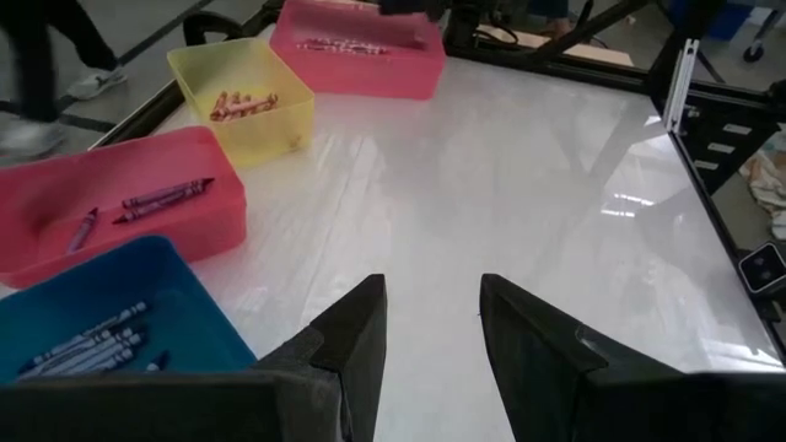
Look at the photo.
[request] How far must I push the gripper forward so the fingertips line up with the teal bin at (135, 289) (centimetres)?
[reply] 19.0
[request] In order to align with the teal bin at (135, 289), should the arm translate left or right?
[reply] left
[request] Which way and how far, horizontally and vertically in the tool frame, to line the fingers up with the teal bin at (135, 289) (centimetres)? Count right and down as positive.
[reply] (-22.6, 10.6)
